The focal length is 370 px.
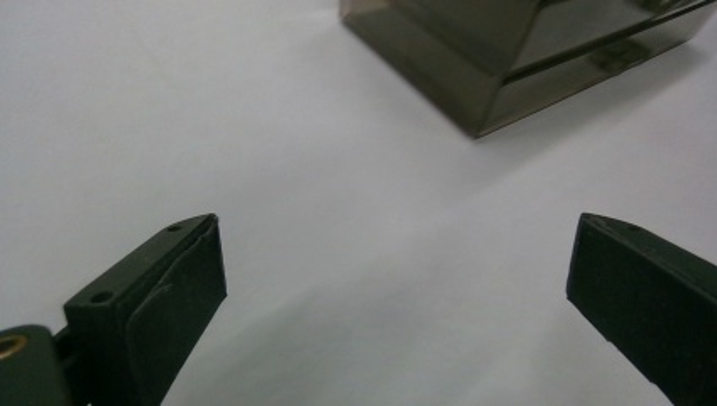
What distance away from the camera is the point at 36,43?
0.197 meters

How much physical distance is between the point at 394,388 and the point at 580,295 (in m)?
0.061

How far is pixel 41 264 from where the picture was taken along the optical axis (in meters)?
0.126

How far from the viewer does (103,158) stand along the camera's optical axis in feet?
0.512

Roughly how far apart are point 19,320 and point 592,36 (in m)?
0.260

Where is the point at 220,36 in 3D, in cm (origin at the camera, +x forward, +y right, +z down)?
(21.9, -8.3, -10.0)

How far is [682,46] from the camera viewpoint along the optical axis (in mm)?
273

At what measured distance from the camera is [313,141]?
175 millimetres

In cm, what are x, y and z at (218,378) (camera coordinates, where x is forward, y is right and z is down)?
(11.1, -4.3, 5.3)

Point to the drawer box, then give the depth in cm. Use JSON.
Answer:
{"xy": [509, 58], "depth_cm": 15.0}

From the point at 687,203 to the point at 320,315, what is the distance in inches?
7.18

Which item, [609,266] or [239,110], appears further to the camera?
[239,110]

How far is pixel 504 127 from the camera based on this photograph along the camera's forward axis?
195 millimetres

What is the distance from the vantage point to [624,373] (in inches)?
4.89

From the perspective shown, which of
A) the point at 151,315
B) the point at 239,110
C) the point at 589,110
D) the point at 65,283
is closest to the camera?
the point at 151,315

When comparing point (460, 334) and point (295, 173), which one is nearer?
point (460, 334)

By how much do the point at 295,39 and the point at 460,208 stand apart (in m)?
0.147

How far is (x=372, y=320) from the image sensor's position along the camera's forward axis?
0.415ft
